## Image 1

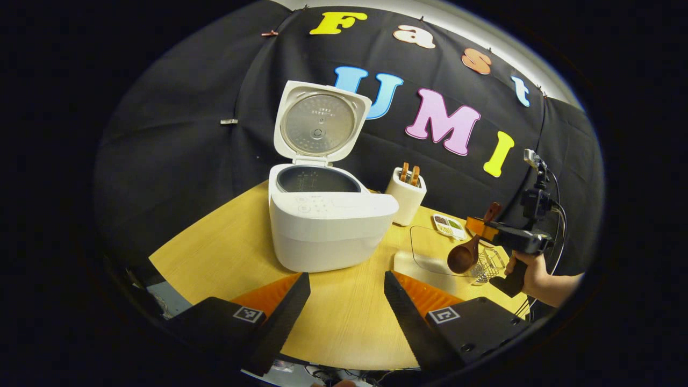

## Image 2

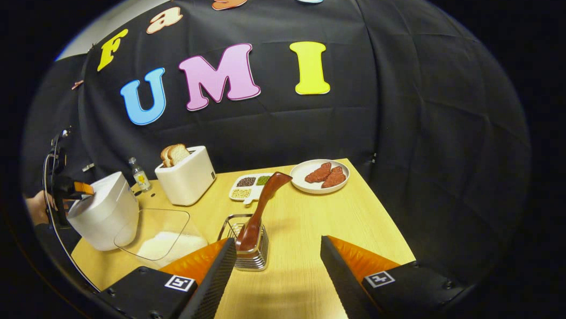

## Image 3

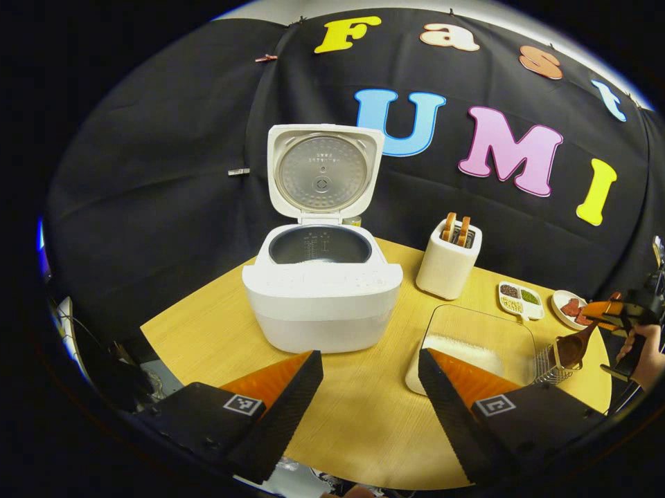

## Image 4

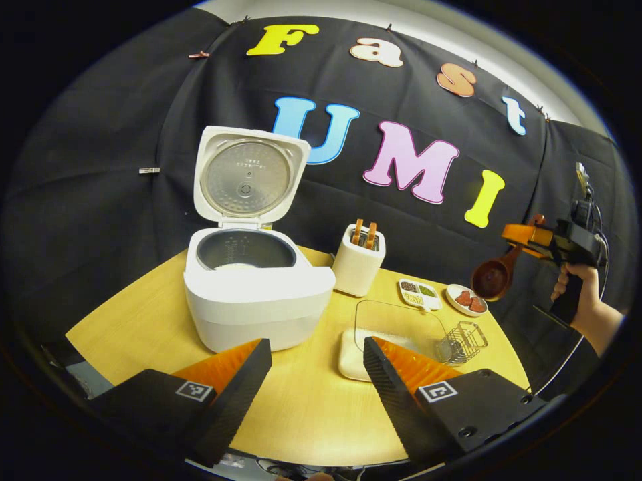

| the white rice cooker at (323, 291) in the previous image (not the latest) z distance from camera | 26 centimetres. |
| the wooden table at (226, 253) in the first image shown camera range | 30 centimetres. |
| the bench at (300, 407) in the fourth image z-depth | 24 centimetres. |
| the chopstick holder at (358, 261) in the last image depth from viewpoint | 55 centimetres. |
